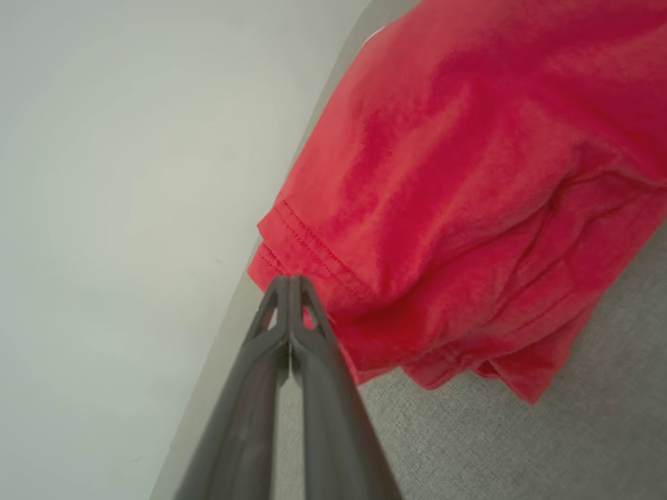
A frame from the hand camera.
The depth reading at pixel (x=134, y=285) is five hundred seventy millimetres.
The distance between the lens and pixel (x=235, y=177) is five hundred fifty-one millimetres.
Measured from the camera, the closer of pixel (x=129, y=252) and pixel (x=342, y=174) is pixel (x=342, y=174).
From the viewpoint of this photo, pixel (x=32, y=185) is four hundred forty-seven millimetres away.
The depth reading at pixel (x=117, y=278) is five hundred fifty-three millimetres.
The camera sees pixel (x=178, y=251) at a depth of five hundred seventy-two millimetres.
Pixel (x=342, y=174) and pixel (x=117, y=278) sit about five hundred sixty millimetres from each other.
